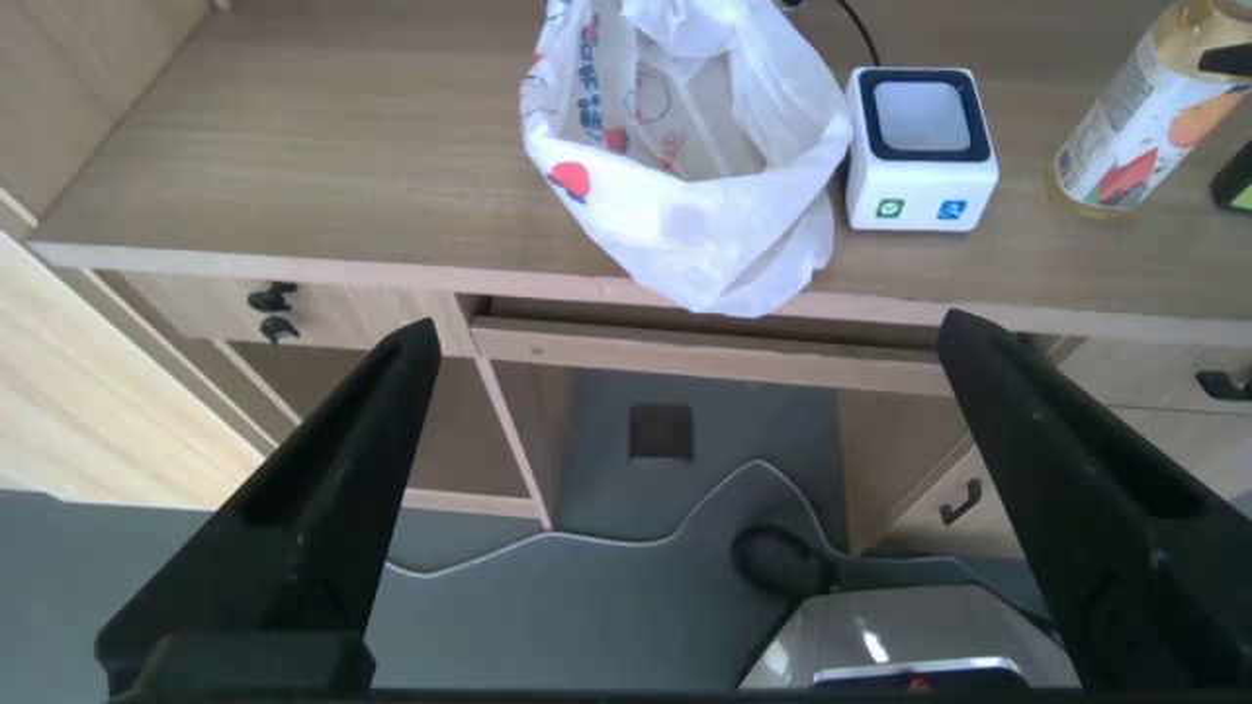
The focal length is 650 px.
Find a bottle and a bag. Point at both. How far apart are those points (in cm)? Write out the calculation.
Bottle: pixel (1184, 77), depth ≈ 40.1 cm
Bag: pixel (689, 120), depth ≈ 56.4 cm
Difference across the image ≈ 29.3 cm
Depth difference = 56.4 - 40.1 = 16.3 cm
Total distance = sqrt(difference across the image^2 + depth difference^2) = sqrt(29.3^2 + 16.3^2) = 33.5 cm
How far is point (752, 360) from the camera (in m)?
0.572
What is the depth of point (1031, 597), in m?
1.027
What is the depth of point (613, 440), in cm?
118.9
